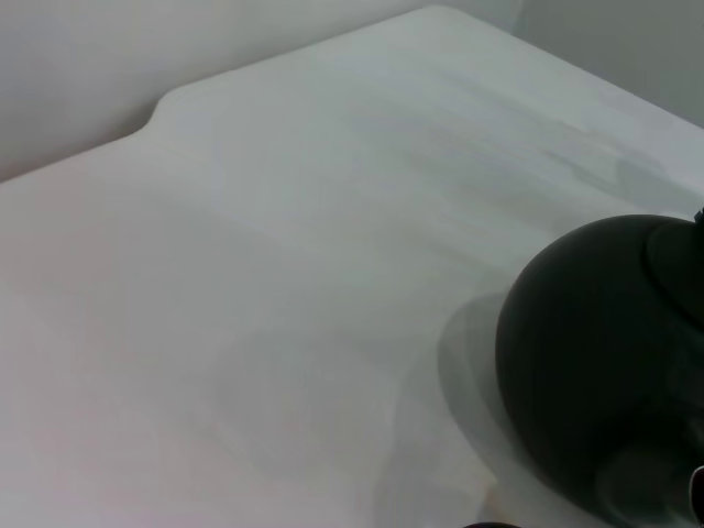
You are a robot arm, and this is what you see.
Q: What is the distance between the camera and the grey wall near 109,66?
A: 0.366 metres
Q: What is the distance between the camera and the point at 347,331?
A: 0.293 metres
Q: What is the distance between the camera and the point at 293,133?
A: 0.406 metres
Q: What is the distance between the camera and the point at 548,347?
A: 0.230 metres
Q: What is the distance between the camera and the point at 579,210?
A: 0.418 metres
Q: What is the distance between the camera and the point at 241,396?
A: 0.255 metres
